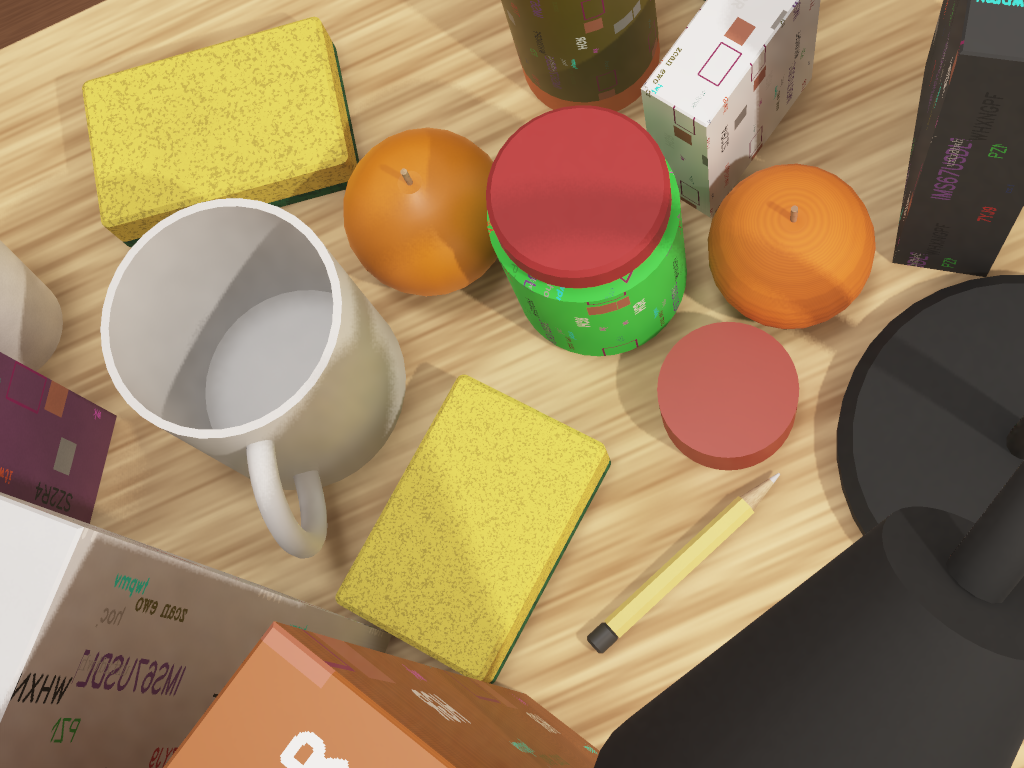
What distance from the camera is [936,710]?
257 mm

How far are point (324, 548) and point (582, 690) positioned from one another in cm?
11.7

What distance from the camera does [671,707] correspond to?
30.2 cm

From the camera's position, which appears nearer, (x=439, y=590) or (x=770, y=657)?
(x=770, y=657)

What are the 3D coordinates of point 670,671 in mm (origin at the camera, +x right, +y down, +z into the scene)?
(59, 108, 524)

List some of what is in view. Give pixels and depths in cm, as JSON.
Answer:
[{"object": "mug", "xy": [247, 347], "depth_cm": 57.9}]

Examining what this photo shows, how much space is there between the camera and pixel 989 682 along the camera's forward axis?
25.5cm

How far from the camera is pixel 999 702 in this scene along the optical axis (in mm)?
257

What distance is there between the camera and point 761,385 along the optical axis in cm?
52.1

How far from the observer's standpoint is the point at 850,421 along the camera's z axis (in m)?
0.52

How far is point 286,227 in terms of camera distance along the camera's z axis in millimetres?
500

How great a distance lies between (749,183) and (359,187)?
0.15 m

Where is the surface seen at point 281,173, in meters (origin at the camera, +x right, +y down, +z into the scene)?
(-0.094, -0.086, 0.572)

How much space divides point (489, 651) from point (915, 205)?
0.722 ft

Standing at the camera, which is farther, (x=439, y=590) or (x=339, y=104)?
(x=339, y=104)

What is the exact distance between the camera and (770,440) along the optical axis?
1.691 feet

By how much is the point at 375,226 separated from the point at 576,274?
9.6cm

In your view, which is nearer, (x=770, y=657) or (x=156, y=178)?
(x=770, y=657)
